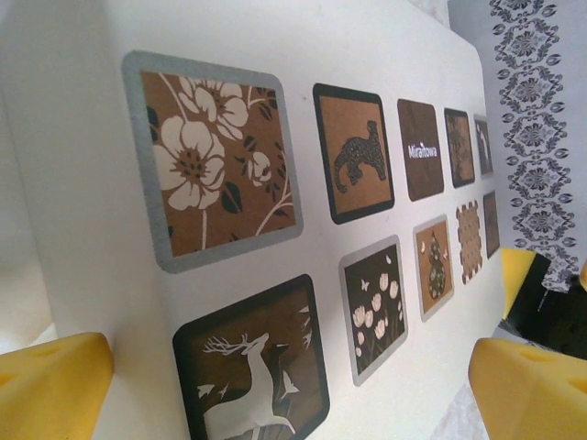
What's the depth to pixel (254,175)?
8.2cm, roughly.

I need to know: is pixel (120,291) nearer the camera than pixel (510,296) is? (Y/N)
Y

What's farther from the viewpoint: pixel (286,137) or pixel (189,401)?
Probably pixel (286,137).

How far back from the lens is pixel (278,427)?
About 8.3cm from the camera.

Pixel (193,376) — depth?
I'd estimate 7.0cm.

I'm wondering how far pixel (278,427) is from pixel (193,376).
Straight line: 2.8cm.

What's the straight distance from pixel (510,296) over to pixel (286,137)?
Around 25.9cm.

